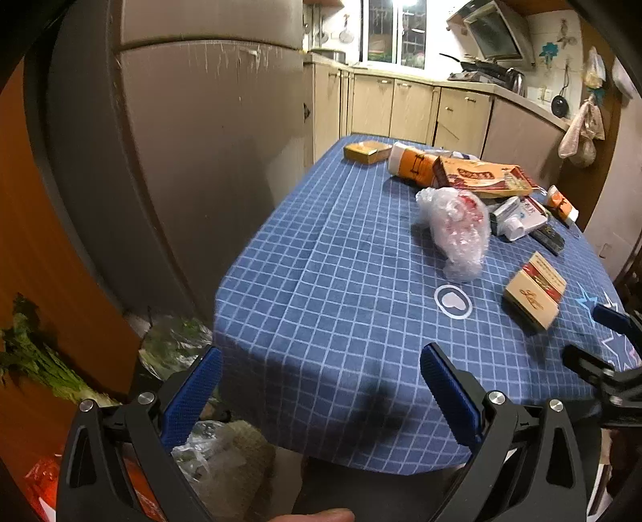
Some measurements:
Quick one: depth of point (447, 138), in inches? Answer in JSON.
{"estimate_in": 55.5}
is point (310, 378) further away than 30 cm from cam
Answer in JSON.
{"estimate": false}
